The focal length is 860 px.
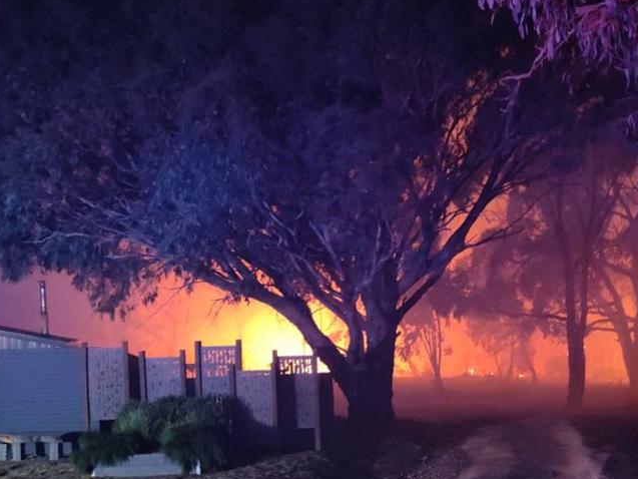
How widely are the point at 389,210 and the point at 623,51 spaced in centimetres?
826

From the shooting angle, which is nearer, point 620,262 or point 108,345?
point 620,262

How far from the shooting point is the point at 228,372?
1832 cm

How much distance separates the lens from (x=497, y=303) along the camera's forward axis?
38.4m

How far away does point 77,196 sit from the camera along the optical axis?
18.6 m

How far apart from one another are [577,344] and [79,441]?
60.0 ft

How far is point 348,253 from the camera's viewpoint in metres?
19.4

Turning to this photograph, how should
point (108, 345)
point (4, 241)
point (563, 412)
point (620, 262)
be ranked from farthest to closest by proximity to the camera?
point (108, 345) > point (620, 262) > point (563, 412) > point (4, 241)

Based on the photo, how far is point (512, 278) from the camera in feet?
124

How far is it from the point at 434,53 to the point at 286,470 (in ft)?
27.9

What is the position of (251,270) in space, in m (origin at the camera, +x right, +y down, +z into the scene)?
(-1.54, 0.72, 20.52)

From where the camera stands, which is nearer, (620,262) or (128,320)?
(620,262)

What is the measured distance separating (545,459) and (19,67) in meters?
13.0

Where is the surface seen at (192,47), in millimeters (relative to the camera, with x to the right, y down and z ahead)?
(-2382, -3676, 17044)

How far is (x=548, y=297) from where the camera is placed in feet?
124

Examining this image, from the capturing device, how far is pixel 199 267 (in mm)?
18960

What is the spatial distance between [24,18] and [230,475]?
34.5ft

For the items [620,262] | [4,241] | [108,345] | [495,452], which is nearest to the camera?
[495,452]

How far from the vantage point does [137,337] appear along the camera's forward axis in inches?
2443

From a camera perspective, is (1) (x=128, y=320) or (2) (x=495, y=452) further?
(1) (x=128, y=320)

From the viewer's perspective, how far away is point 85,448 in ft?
50.7

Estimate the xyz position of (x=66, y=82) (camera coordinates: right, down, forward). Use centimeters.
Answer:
(-493, -309, 1782)

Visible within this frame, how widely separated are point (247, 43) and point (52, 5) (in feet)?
14.0
